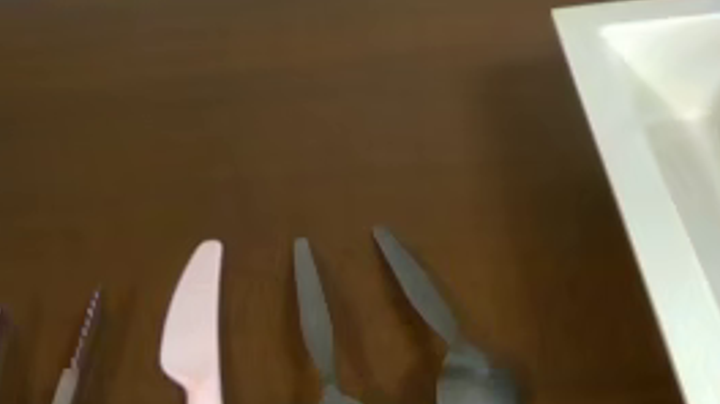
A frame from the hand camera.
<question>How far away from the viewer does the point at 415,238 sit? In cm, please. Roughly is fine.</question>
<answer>37 cm</answer>
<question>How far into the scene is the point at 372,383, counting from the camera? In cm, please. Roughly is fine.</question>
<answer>31 cm</answer>
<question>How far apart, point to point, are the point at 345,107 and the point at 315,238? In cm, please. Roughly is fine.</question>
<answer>10 cm</answer>
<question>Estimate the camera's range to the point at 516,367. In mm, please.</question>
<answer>306 mm</answer>
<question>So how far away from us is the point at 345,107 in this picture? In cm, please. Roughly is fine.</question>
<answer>45 cm</answer>
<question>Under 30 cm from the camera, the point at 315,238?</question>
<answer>no</answer>
